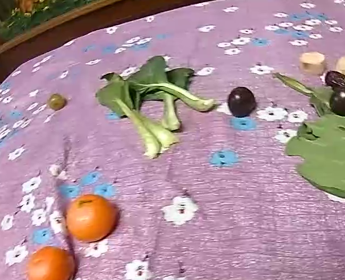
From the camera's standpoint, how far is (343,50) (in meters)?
0.361

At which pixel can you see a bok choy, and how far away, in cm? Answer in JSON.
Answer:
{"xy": [170, 112], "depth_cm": 32.6}

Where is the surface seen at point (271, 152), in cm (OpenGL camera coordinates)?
(7.9, -0.8, -25.4)

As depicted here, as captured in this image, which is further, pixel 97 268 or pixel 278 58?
pixel 278 58

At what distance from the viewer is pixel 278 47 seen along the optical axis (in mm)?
405

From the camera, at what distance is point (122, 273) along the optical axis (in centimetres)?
20.5

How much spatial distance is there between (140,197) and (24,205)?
0.435 feet

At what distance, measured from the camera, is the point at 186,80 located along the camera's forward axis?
1.244 feet

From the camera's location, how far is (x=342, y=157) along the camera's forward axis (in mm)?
217

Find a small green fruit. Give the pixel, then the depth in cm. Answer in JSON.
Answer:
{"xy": [56, 102], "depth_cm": 44.8}

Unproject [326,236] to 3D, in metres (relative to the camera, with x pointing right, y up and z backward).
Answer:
(0.097, -0.056, -0.181)

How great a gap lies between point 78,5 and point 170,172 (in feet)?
4.171

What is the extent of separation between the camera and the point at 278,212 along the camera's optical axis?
208mm

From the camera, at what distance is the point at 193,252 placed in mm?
201

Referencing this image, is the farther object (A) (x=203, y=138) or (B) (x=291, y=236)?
(A) (x=203, y=138)

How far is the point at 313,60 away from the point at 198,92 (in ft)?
0.436

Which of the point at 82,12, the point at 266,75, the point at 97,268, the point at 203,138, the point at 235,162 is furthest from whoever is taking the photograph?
the point at 82,12

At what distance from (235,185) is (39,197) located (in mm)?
194

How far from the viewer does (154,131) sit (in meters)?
0.304
